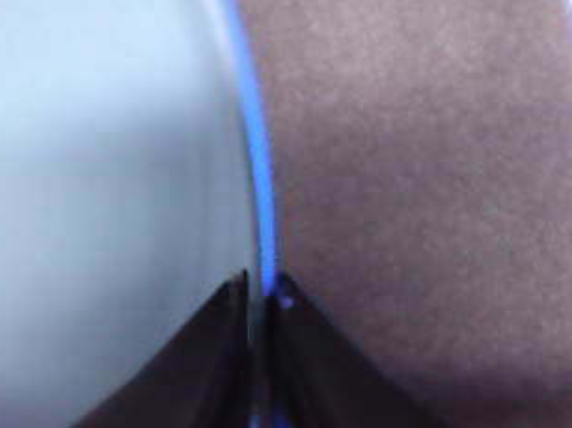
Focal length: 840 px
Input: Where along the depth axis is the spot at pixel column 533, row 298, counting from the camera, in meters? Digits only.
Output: 0.218
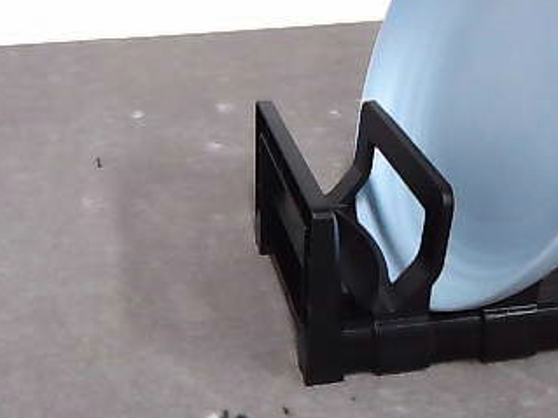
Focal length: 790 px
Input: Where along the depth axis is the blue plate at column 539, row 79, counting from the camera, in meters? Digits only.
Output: 0.336
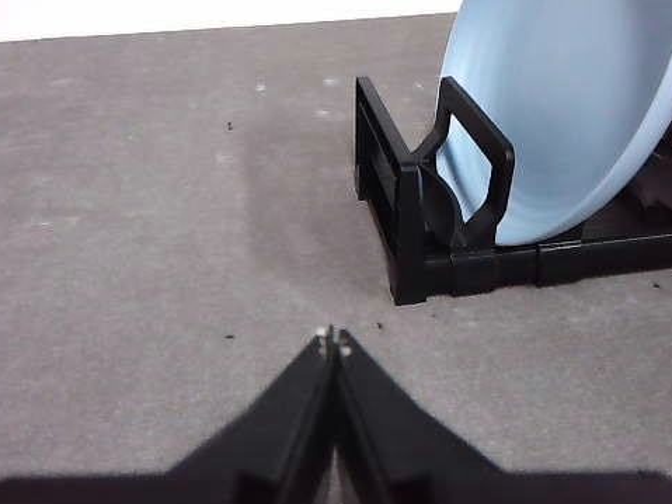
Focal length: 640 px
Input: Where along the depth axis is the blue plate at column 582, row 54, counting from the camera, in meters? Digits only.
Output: 0.319
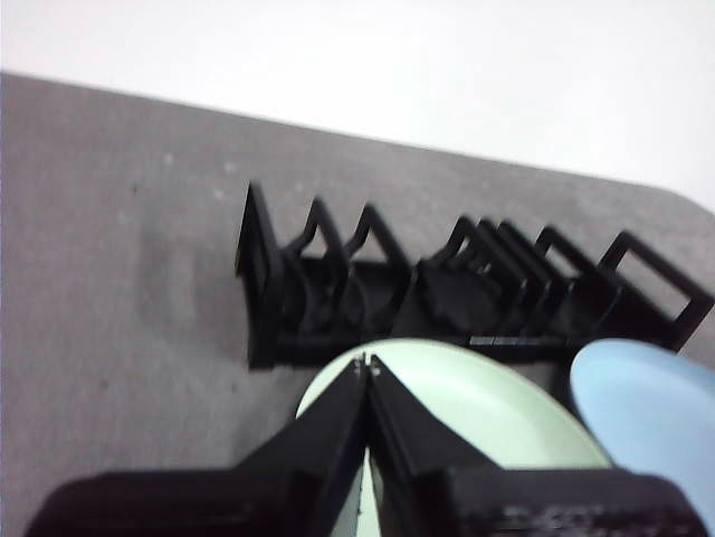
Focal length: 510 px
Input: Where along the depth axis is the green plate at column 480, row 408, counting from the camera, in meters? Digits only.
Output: 0.362
